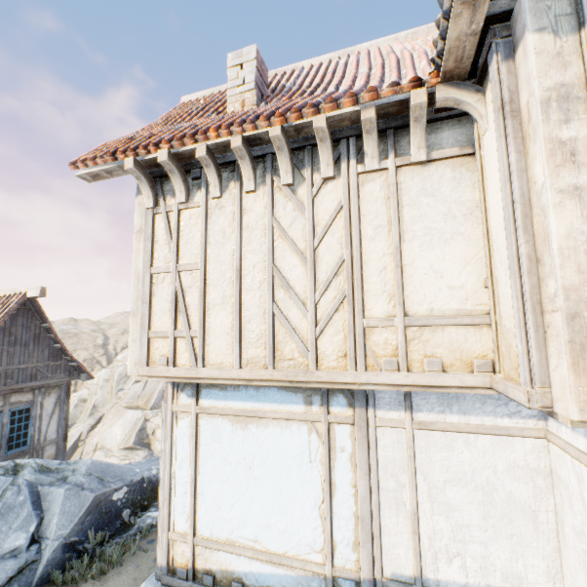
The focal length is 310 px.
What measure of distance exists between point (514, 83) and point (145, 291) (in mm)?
4576

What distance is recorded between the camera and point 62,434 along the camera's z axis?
10807 millimetres

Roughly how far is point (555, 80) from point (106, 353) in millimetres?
56104

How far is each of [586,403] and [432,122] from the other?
10.0 feet

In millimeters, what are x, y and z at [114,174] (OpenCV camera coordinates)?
(-2648, -1761, 4592)

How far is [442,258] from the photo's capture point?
3.33 metres

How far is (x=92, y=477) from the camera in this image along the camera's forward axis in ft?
23.6

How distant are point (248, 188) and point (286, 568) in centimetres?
493

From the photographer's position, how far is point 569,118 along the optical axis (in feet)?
6.95

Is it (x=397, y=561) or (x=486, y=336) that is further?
(x=397, y=561)

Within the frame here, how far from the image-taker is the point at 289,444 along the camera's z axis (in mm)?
4161

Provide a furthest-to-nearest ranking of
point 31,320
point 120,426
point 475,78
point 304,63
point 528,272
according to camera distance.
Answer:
point 120,426
point 31,320
point 304,63
point 475,78
point 528,272

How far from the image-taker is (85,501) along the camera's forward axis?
6.67m

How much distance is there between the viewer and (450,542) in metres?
3.49

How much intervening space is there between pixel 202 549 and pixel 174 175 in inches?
206

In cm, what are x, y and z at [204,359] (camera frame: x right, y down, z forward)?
(-116, 86, 402)

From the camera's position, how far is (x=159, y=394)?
34089 mm

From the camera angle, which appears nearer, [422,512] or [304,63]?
[422,512]

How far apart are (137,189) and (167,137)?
1133 millimetres

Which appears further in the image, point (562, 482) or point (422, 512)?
point (422, 512)

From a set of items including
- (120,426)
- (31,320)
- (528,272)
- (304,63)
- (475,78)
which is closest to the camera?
(528,272)

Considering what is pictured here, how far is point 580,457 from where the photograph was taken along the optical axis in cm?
270

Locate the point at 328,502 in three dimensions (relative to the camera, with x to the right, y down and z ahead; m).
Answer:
(0.43, 2.63, 3.89)
